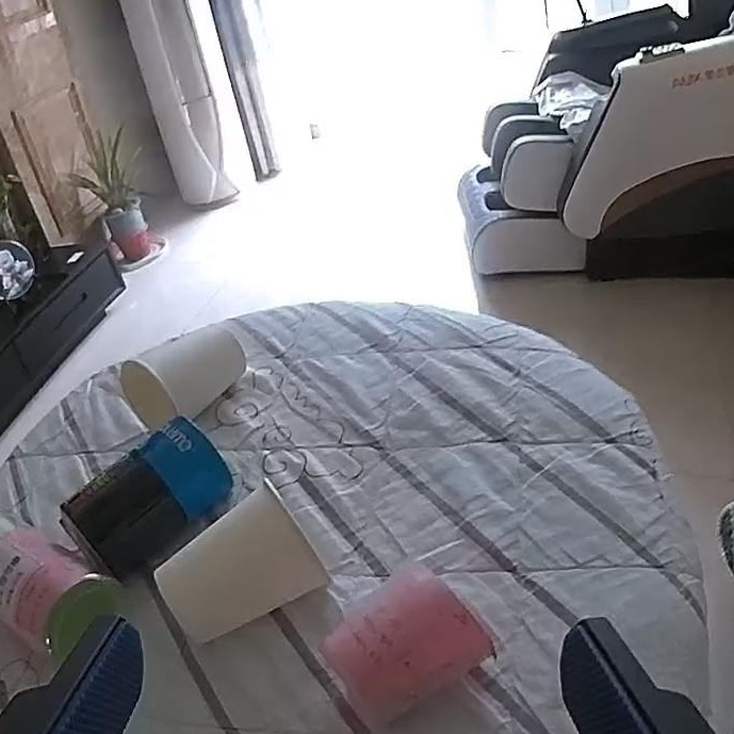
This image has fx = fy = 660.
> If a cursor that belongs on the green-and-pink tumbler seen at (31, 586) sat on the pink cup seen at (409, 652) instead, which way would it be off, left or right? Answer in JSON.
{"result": "right"}
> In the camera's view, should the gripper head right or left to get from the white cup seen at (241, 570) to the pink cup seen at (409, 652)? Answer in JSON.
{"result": "right"}
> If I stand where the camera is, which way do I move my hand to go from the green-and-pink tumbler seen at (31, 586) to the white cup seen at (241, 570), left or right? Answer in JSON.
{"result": "right"}
